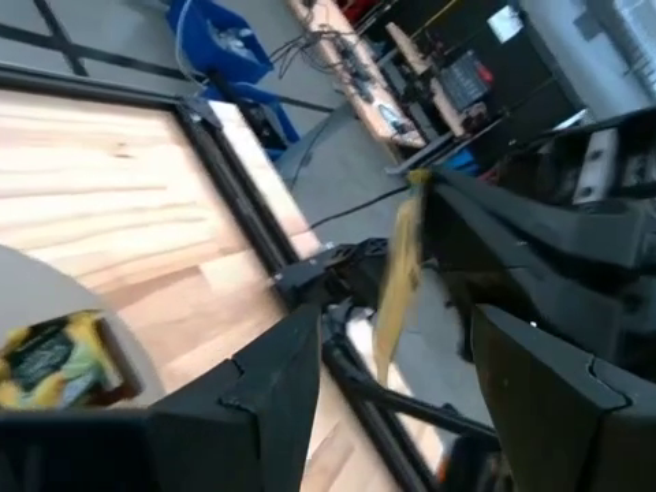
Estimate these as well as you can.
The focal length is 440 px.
**Question:** How far away does the point at 315,279 sit from the point where this was shot?
**Answer:** 0.67 m

**Question:** The point at 432,86 further away than the point at 468,224?
**Answer:** Yes

**Question:** quick q: the point at 325,28 under 4.7 m from the cam?
**Answer:** Yes

**Question:** How far back from the lens is the point at 55,41?
**Answer:** 1.89 m

**Question:** If you stretched a string from the point at 315,279 straight to the point at 432,86, how long would it be?
**Answer:** 4.12 m

**Question:** How far away from the viewer does the point at 156,118 sit?
**Answer:** 0.67 m

**Question:** Give the 3D distance separating the point at 55,41 and the point at 156,118.
**Answer:** 1.63 m

**Question:** How far would I have to move to get from the point at 325,28 to the point at 468,224 in a straight line?
**Answer:** 2.13 m

